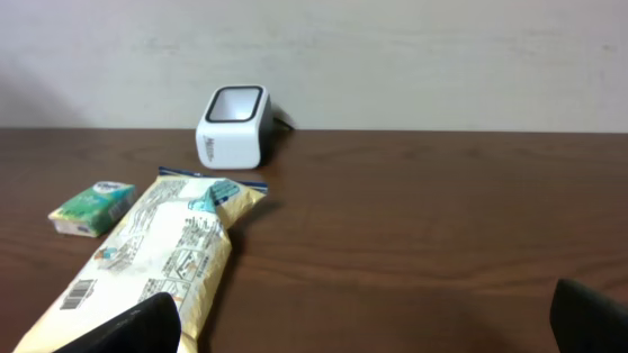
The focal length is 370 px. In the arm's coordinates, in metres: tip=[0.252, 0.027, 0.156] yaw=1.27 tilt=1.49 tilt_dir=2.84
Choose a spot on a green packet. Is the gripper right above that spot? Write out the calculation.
Green packet: pixel (88, 215)
Spot straight below the gripper: below the image
Error right in the image ≈ -0.287 m
Error up in the image ≈ 0.248 m
Image right, in the arm's axes = (cos(yaw), sin(yaw)) = (cos(1.27), sin(1.27)) = (0.296, 0.955)
Image up, in the arm's axes = (-sin(yaw), cos(yaw)) = (-0.955, 0.296)
Move = error right * image right + error up * image up = -0.287 * (0.296, 0.955) + 0.248 * (-0.955, 0.296) = (-0.322, -0.201) m
Target = tip + move = (0.252, 0.027) + (-0.322, -0.201) = (-0.070, -0.174) m
Distance to move = sqrt((-0.322)^2 + (-0.201)^2) = 0.380 m
Lined up (within 0.02 m)? 0.380 >= 0.02, so no
